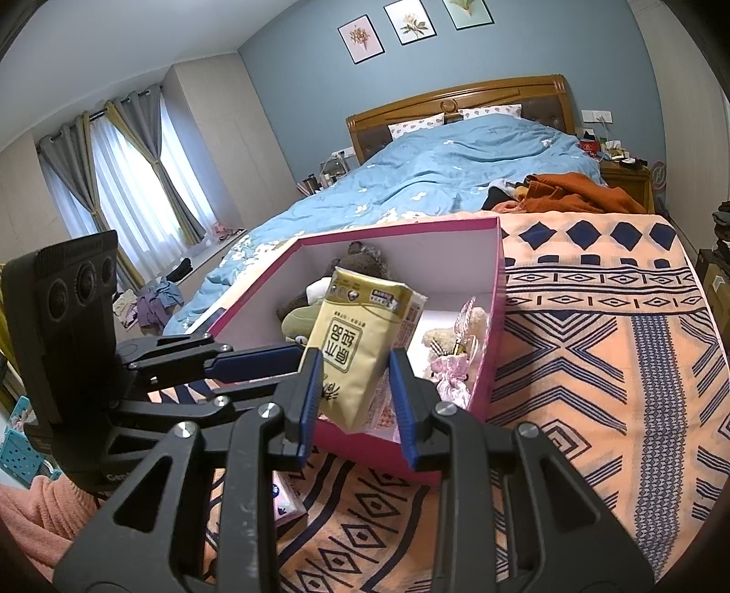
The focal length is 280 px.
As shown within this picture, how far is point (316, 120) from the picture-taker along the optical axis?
231.9 cm

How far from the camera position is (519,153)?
112.9 centimetres

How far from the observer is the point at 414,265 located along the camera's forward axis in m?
0.348

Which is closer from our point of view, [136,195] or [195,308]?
[195,308]

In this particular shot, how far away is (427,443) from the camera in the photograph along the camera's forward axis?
0.223 ft

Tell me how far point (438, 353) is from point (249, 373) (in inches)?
6.90

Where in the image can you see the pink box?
[497, 329]

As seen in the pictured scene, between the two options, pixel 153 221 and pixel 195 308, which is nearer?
pixel 195 308

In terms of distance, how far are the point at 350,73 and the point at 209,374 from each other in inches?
99.07

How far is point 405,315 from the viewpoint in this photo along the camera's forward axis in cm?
12.6

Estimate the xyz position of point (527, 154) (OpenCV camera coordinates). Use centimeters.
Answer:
(87.9, -66.8, 110.6)

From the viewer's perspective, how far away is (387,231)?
33.6 centimetres

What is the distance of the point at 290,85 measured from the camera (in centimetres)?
216.9

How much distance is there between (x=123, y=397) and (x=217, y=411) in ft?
0.211

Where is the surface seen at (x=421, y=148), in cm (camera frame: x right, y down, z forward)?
(41.3, -83.9, 153.0)

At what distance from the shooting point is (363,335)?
12.5 cm

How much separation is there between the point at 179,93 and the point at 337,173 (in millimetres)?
1786

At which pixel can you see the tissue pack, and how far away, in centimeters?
[361,347], 12.4 centimeters

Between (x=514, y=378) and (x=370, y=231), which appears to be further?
(x=370, y=231)
